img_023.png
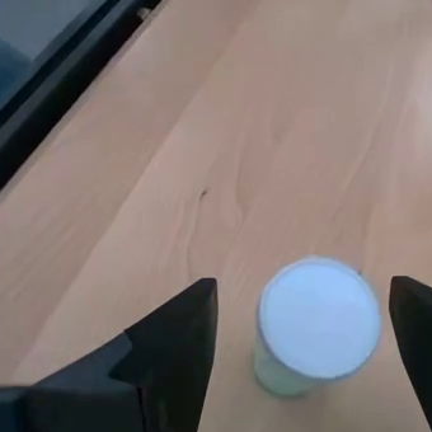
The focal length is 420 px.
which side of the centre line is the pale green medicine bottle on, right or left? right
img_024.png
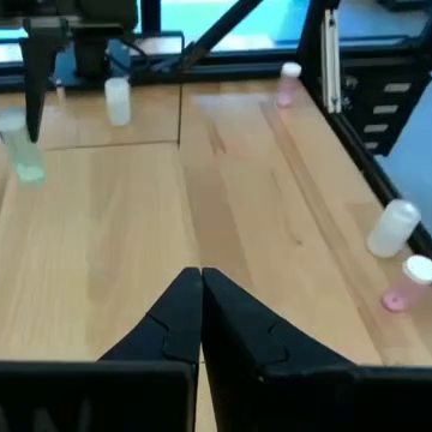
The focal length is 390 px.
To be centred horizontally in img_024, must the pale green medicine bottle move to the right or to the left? right
